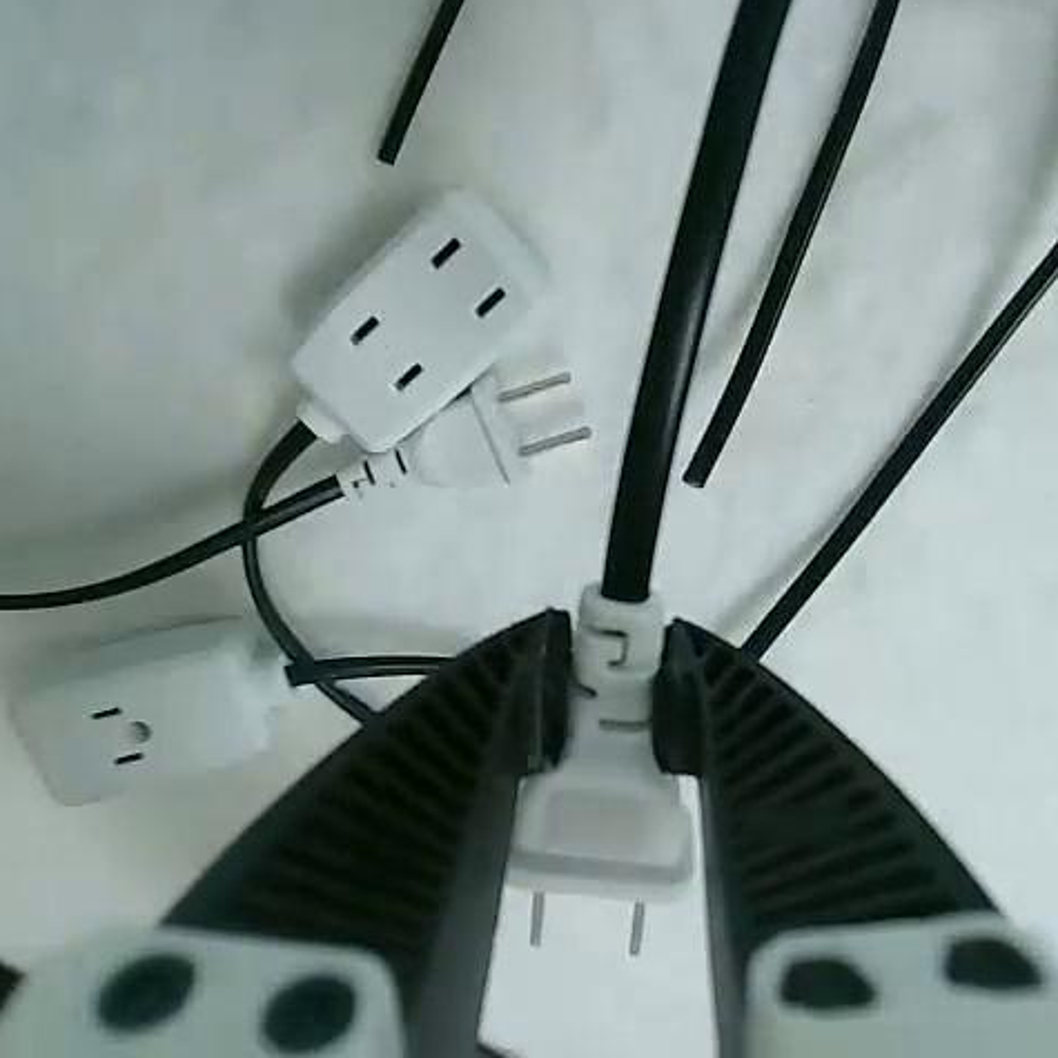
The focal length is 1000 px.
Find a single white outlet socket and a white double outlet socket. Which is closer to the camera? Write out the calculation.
Single white outlet socket: pixel (125, 736), depth ≈ 21.5 cm
White double outlet socket: pixel (415, 324), depth ≈ 18.7 cm
Compare the depths: 18.7 < 21.5
Closer: white double outlet socket
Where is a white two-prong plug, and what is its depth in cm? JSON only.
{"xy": [591, 825], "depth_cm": 12.9}
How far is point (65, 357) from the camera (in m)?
0.206
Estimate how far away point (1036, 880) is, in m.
0.262
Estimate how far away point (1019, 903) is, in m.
0.264
